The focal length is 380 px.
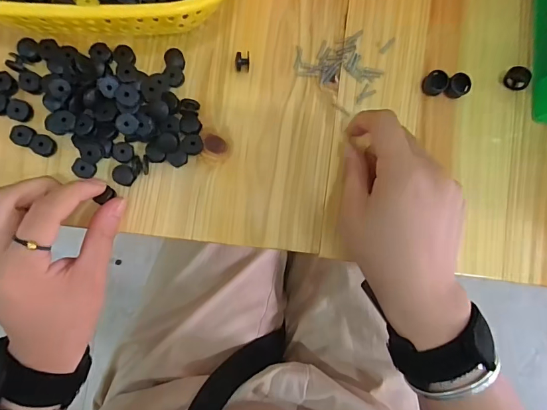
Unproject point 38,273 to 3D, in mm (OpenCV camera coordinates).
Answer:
(-133, 38, 215)

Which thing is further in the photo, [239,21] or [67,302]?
[239,21]

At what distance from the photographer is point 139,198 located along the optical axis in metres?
0.260

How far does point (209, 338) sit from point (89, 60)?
10.46 inches

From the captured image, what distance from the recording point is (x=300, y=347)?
0.422 meters

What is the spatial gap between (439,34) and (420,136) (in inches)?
3.27

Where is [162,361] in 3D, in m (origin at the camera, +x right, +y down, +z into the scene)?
(-0.105, 0.148, 0.362)

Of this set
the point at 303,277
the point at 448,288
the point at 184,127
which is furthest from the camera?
the point at 303,277

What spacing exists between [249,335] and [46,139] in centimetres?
26.2

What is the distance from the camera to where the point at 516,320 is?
1.089m

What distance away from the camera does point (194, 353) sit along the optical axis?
1.212 ft

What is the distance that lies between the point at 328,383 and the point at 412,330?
160 mm

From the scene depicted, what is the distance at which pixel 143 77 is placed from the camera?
0.820ft

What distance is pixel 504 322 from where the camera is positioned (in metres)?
1.086

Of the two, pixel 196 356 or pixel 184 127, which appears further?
pixel 196 356

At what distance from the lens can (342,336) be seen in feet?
1.335

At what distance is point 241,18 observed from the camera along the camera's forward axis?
0.910 ft

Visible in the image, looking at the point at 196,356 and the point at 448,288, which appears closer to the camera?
the point at 448,288

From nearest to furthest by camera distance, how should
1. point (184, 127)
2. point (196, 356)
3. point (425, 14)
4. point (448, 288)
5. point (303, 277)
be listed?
point (448, 288) → point (184, 127) → point (425, 14) → point (196, 356) → point (303, 277)

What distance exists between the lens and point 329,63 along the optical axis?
0.929 ft

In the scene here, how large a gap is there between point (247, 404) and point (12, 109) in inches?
12.62

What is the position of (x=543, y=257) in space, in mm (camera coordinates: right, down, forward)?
(207, 41, 293)
